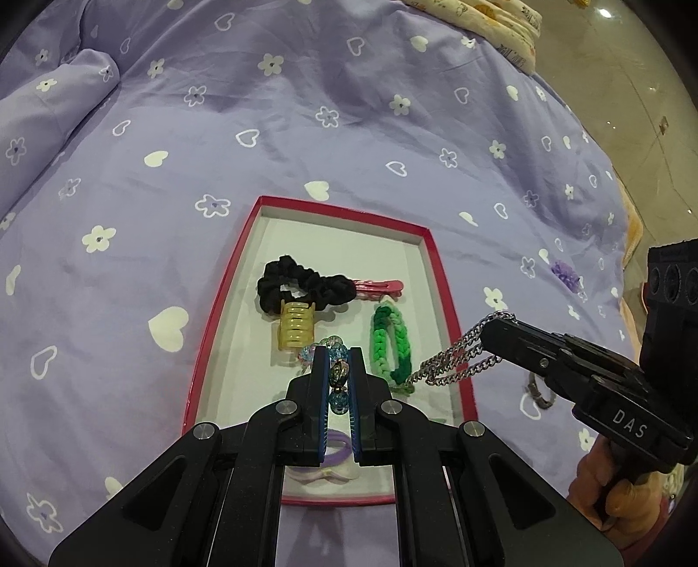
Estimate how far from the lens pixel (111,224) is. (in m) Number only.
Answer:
0.216
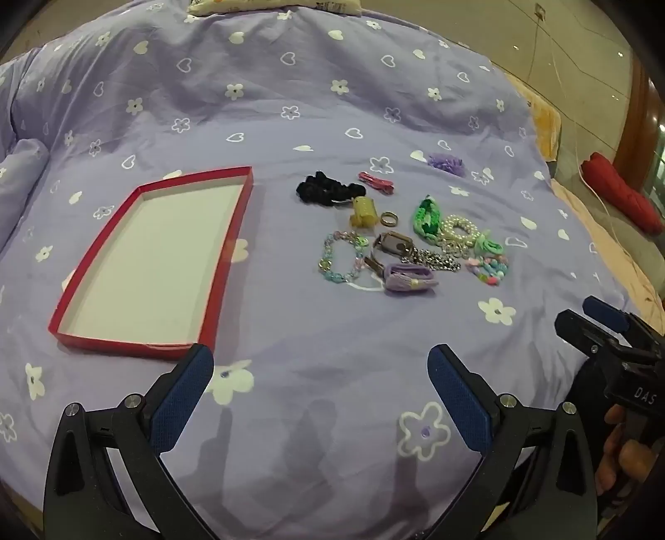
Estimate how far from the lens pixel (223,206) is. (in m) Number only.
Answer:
0.346
